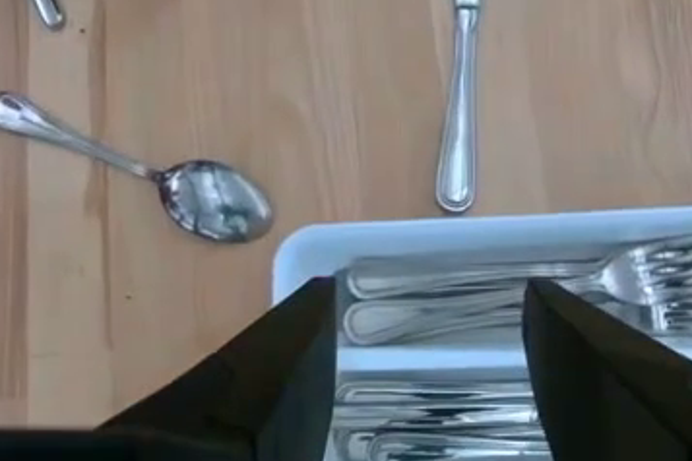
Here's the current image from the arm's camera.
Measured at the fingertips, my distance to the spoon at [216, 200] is 0.238 m.
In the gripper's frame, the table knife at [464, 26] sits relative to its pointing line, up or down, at 0.022 m up.
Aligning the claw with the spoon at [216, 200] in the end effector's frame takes 0.094 m to the left and 0.062 m down.
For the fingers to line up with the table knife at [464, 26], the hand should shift 0.036 m to the right.
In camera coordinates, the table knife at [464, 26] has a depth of 0.336 m.
